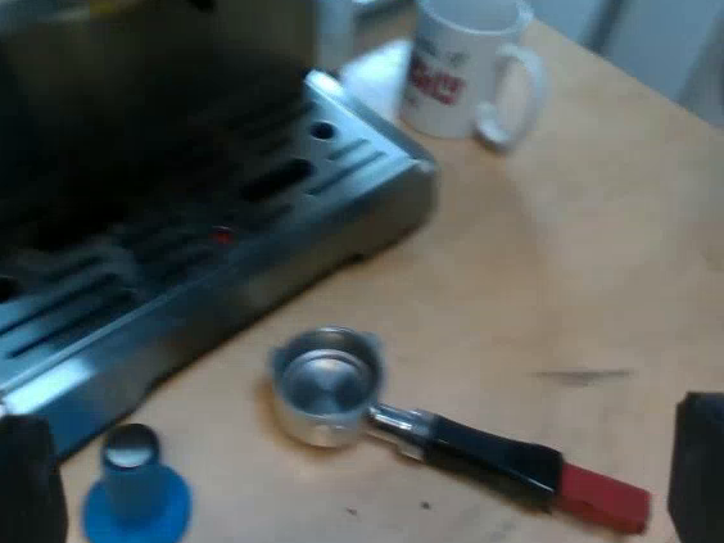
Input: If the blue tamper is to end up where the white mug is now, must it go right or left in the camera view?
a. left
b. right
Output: b. right
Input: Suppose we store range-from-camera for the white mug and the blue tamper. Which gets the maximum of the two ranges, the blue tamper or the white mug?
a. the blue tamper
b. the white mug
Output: b. the white mug
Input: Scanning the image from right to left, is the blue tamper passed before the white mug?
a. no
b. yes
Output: a. no
